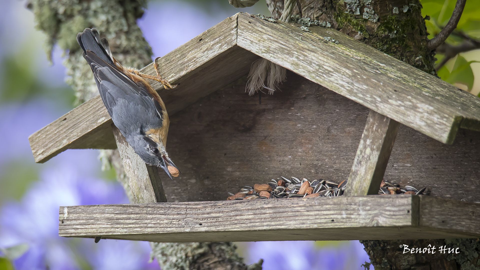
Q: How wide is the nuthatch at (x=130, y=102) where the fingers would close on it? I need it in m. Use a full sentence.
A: In reality, the nuthatch at (x=130, y=102) is 0.052 metres wide.
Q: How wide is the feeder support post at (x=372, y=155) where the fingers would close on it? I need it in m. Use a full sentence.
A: In reality, the feeder support post at (x=372, y=155) is 0.023 metres wide.
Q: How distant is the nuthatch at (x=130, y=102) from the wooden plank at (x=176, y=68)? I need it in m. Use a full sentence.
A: From the wooden plank at (x=176, y=68) to the nuthatch at (x=130, y=102) it is 0.046 metres.
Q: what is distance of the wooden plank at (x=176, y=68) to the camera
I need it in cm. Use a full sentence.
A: The z-distance from the camera to the wooden plank at (x=176, y=68) is 53.5 centimetres.
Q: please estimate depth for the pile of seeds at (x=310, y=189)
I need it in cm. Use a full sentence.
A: The depth of the pile of seeds at (x=310, y=189) is 54.8 centimetres.
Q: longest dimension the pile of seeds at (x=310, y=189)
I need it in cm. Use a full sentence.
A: The real-world length of the pile of seeds at (x=310, y=189) comes to approximately 16.4 centimetres.
